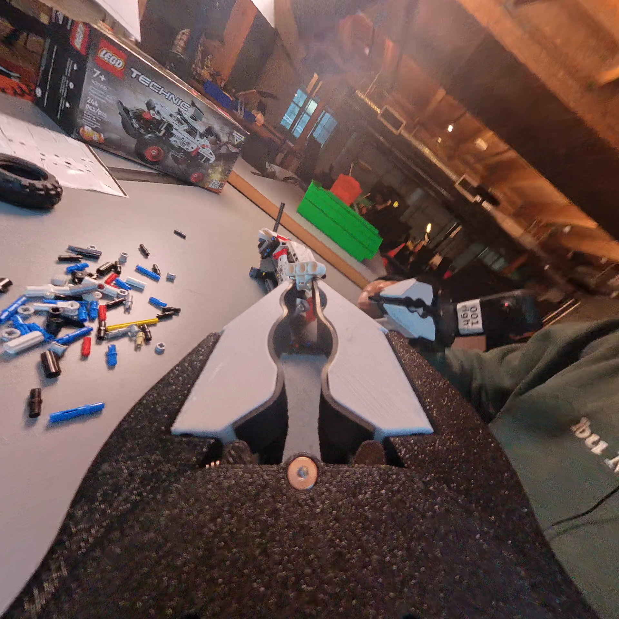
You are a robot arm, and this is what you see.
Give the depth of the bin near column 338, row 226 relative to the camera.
31.9 inches
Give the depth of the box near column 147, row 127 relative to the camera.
16.5 inches
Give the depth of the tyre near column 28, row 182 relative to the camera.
8.9 inches
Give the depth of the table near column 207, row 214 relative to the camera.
18.7 inches
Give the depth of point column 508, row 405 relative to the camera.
13.4 inches
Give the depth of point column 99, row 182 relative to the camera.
13.0 inches
